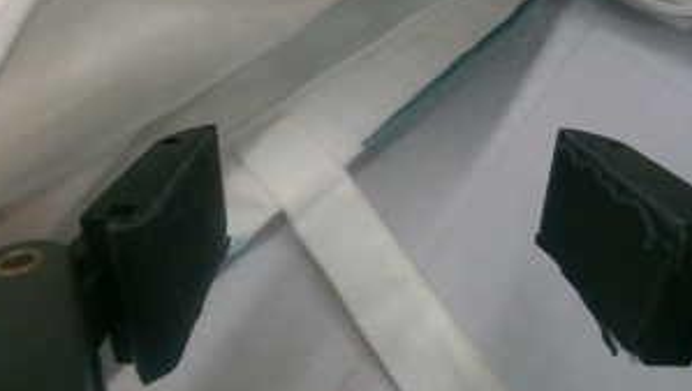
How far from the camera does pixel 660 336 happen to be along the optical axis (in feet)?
0.260

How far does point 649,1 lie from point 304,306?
0.640 feet

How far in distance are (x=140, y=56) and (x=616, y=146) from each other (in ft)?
0.417

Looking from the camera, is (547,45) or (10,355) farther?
(547,45)

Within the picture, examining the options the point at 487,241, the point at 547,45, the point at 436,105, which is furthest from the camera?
the point at 547,45

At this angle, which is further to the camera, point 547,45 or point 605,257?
point 547,45

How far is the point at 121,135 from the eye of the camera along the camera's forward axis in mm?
148

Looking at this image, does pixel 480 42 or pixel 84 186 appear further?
pixel 480 42

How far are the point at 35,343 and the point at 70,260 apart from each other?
1.9cm

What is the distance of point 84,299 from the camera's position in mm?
71

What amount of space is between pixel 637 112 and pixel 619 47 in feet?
0.111

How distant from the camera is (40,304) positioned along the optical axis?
0.066 m

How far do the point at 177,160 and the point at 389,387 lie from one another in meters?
0.085

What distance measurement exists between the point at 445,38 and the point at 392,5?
25mm

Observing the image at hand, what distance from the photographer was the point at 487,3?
0.198m

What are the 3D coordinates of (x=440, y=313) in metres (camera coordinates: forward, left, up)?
(0.143, -0.027, -0.034)

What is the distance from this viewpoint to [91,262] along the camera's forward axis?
0.077 m

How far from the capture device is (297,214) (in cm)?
15.0

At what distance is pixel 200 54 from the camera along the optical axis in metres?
0.161

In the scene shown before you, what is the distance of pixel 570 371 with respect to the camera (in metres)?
0.146

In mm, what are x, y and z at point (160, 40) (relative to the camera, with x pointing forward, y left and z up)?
(152, 55, 46)

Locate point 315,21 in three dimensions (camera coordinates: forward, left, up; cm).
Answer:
(18.4, 1.1, 6.3)

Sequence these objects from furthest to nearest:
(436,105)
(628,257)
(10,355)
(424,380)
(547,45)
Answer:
(547,45)
(436,105)
(424,380)
(628,257)
(10,355)
